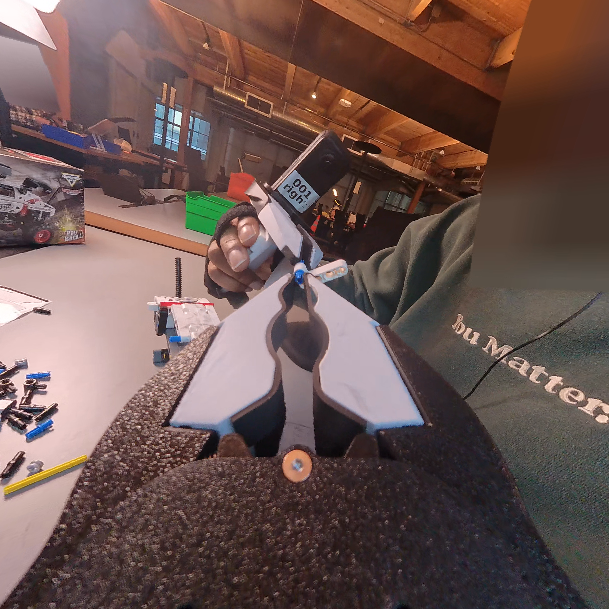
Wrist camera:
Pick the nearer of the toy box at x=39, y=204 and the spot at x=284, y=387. The spot at x=284, y=387.
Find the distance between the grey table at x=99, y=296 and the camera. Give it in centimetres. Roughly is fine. ~38 cm.
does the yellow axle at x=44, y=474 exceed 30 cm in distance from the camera No.
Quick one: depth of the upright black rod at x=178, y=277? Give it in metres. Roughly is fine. ~0.32 m.
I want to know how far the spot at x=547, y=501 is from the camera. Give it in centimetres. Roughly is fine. ~15 cm.
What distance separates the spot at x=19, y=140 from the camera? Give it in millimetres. ~2226 mm.
